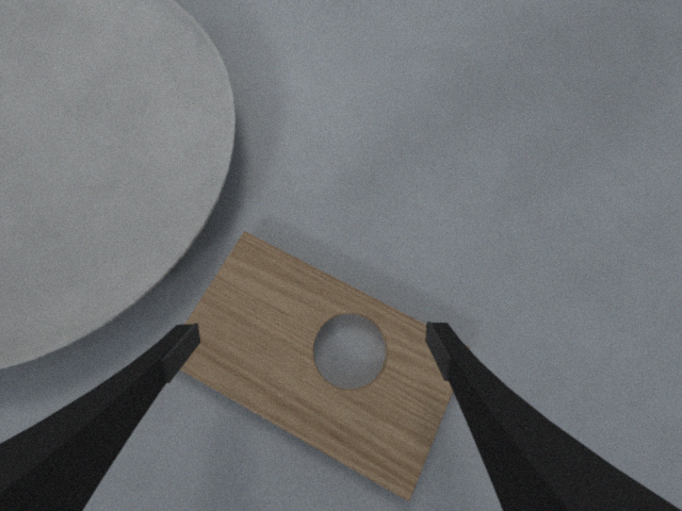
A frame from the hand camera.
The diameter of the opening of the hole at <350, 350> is 3.5 cm.
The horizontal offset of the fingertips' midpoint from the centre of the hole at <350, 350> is 1.7 cm.
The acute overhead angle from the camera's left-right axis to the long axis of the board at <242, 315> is 27 deg.
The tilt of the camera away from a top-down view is 16 deg.
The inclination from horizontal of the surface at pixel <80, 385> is 0 deg.
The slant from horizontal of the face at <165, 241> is 18 deg.
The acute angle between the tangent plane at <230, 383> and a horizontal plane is 0 deg.
